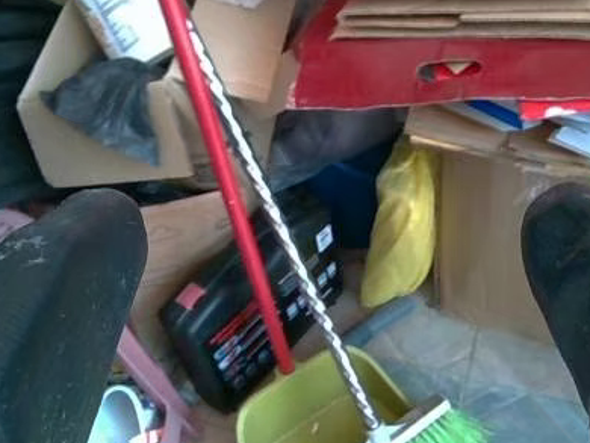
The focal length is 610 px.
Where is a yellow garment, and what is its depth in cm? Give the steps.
Location: (404, 232)
Edge pixels: (375, 221), (434, 229)
Span in pixels = √((434 - 375)² + (229 - 221)²) = 60 px
Physical span ≈ 8.8 cm
Depth = focal length · physical span / span in pixels = 610 · 8.8 / 60 = 89.5 cm
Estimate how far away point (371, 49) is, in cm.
58.6
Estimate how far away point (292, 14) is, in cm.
75.4
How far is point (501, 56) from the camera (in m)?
0.524
